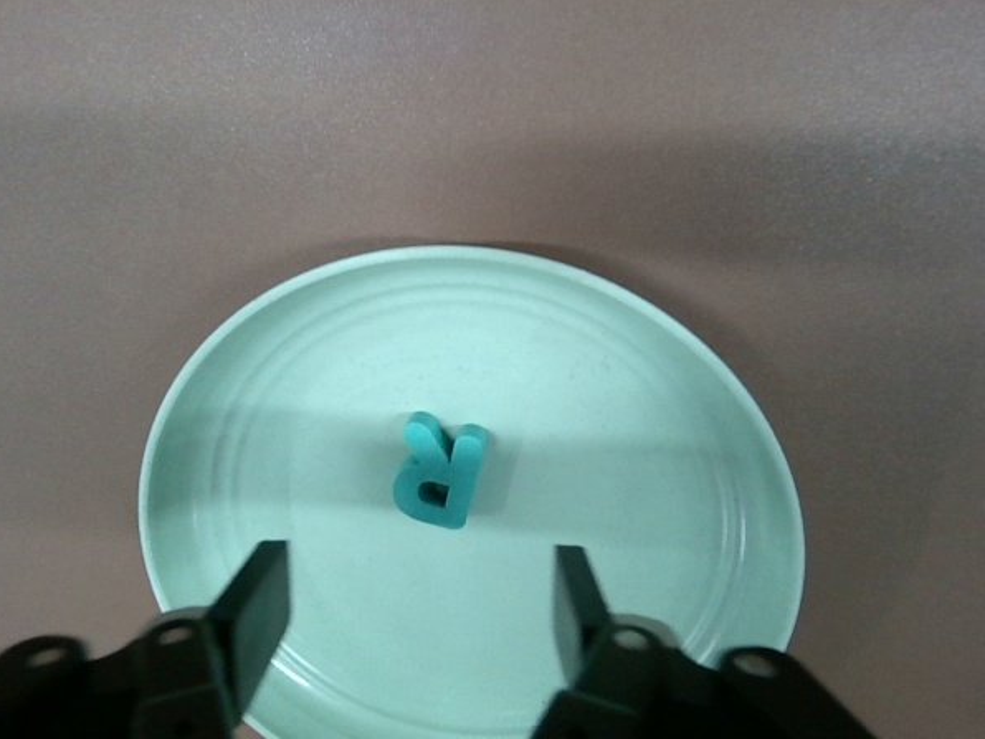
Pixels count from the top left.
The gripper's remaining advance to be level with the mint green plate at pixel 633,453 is 0.04 m.
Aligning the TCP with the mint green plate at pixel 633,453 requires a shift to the right.
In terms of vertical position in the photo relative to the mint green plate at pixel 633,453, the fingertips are further down.
